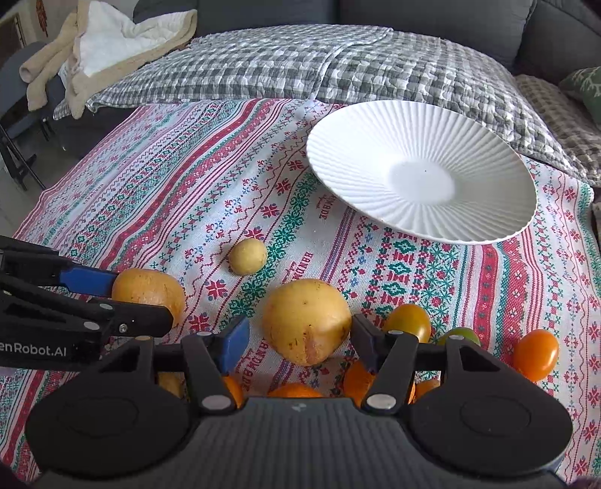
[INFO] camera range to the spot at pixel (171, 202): 251 mm.
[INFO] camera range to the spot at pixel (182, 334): 175 mm.
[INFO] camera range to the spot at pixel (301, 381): 152 mm.
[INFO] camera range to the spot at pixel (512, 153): 204 mm.
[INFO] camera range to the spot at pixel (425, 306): 172 mm.
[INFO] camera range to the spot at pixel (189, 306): 188 mm.
